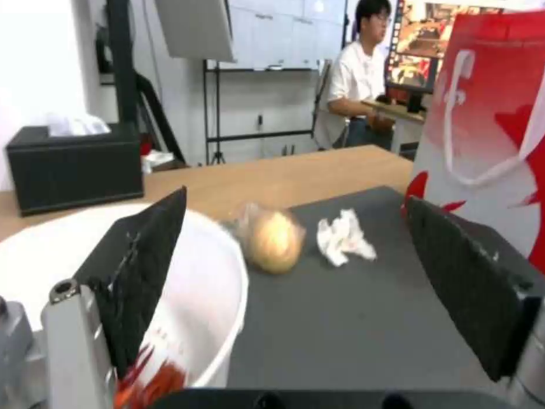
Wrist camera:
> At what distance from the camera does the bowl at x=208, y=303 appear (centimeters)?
28.1
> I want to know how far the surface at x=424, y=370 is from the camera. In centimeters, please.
28.3
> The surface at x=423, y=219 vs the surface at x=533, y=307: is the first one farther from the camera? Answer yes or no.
yes
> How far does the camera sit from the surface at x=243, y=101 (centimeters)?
313.0
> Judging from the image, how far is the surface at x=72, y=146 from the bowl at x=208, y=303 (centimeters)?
39.0
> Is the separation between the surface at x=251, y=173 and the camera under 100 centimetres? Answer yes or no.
yes
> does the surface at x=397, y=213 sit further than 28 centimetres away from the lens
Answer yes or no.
yes
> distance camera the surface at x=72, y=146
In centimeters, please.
49.7
